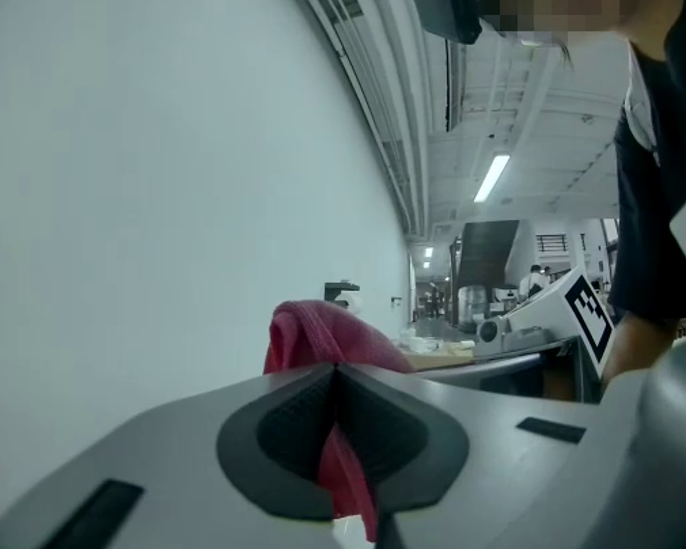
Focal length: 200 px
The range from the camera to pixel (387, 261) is two hundred seventeen centimetres.
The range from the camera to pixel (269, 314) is fifty centimetres.
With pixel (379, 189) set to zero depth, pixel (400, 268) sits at one hundred twenty-eight centimetres.
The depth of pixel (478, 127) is one hundred seventy-four centimetres.
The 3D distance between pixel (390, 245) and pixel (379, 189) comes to sixty-nine centimetres.
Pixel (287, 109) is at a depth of fifty-five centimetres.
